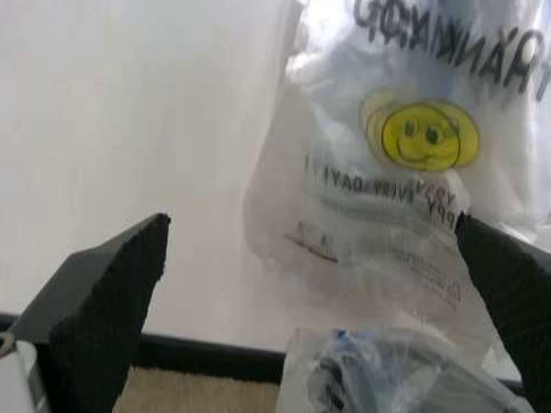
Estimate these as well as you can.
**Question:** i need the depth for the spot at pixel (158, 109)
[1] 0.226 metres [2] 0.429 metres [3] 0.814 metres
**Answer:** [2] 0.429 metres

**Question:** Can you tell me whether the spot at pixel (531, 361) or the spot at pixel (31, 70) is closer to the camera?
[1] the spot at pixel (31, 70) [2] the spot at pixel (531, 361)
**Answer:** [2] the spot at pixel (531, 361)

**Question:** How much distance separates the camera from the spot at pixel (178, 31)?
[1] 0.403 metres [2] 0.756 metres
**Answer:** [1] 0.403 metres

